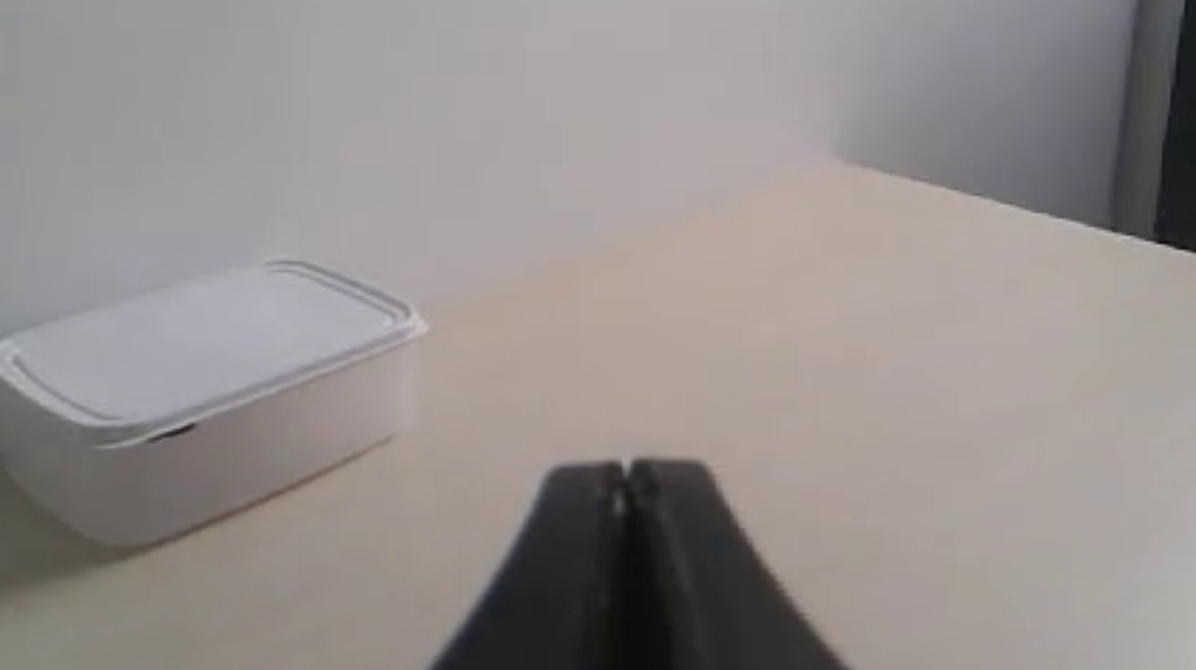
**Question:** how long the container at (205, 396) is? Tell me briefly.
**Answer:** around 0.196 metres

